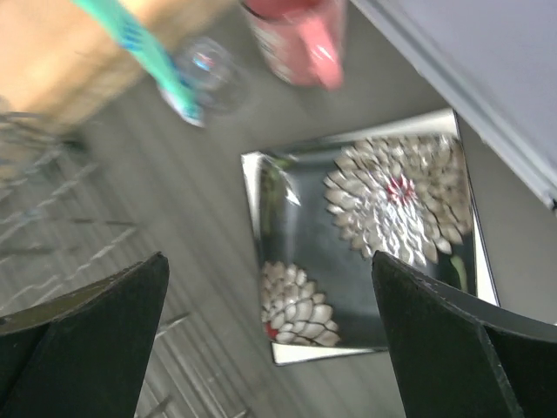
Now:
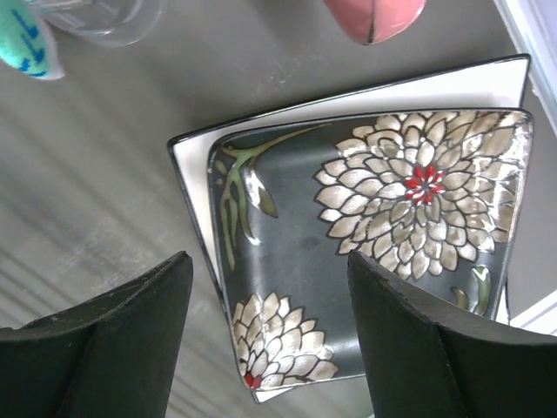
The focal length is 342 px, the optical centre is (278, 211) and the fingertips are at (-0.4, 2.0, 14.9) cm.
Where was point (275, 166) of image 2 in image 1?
[297, 172]
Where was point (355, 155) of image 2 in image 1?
[347, 167]
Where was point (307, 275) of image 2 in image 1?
[318, 254]
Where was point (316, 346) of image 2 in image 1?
[324, 317]
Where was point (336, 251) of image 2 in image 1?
[339, 236]
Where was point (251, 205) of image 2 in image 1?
[281, 197]
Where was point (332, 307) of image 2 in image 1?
[338, 285]
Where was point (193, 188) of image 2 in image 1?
[251, 183]
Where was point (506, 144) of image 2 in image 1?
[448, 159]
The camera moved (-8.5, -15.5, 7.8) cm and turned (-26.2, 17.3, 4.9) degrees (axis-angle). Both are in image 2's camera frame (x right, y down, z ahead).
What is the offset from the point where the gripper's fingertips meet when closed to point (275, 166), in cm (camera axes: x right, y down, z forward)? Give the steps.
Same point in image 1: (297, 172)
Lens distortion: small
Without the rotation = (297, 172) rotated by (26.2, -17.3, -4.9) degrees = (172, -11)
Shift in y = -11 - 166 = -177 px
Pixels from centre = -11 - 211 = -222 px
Depth = (focal length · move down - pixels from centre · move ahead) / shift = (342 · (-15.5) - (-222) · 7.8) / (-177) = (-5301 - (-1731.6)) / (-177) = -3569.4 / (-177) = 20.2 cm
Right of the camera = (x - centre x) · depth / focal length = (275 - 278) · 20.2 / 342 = -0.2 cm
Down from the camera = (y - centre y) · depth / focal length = (166 - 211) · 20.2 / 342 = -2.7 cm
Offset = (right, down, depth) - fingertips = (-0.2, -2.7, 20.2) - (-0.4, 2.0, 14.9) = (0.2, -4.7, 5.3) cm
Between the fingers? no
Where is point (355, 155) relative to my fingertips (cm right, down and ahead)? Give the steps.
Same point in image 1: (347, 167)
Lens distortion: small
Without the rotation = (347, 167) rotated by (26.2, -17.3, -4.9) degrees = (232, -17)
Shift in y = -17 - 155 = -172 px
Pixels from centre = -17 - 211 = -228 px
Depth = (focal length · move down - pixels from centre · move ahead) / shift = (342 · (-15.5) - (-228) · 7.8) / (-172) = (-5301 - (-1778.4)) / (-172) = -3522.6 / (-172) = 20.5 cm
Right of the camera = (x - centre x) · depth / focal length = (355 - 278) · 20.5 / 342 = 4.6 cm
Down from the camera = (y - centre y) · depth / focal length = (155 - 211) · 20.5 / 342 = -3.4 cm
Offset = (right, down, depth) - fingertips = (4.6, -3.4, 20.5) - (-0.4, 2.0, 14.9) = (5.0, -5.4, 5.6) cm
Between the fingers? no
